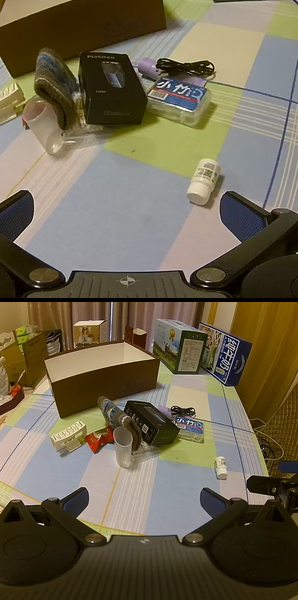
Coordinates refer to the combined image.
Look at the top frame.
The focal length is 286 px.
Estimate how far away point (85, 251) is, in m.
0.293
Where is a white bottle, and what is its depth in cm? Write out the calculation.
Pixel: (204, 179)
Endpoints: (195, 204), (213, 159)
Apparent size = sqrt((213 - 195)^2 + (204 - 159)^2) = 48 px
Physical size ≈ 5.4 cm
Distance from the camera = focal length * physical size / apparent size = 286 * 5.4 / 48 = 32.2 cm
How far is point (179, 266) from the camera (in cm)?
26.2
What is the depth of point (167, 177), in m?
0.339
